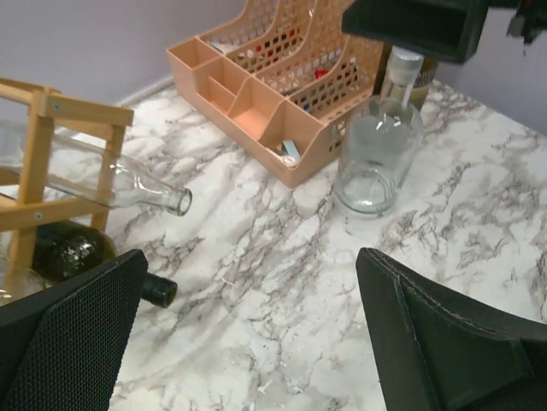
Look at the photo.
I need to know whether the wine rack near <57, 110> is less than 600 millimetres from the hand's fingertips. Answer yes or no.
yes
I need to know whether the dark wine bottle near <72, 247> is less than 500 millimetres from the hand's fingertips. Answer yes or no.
yes
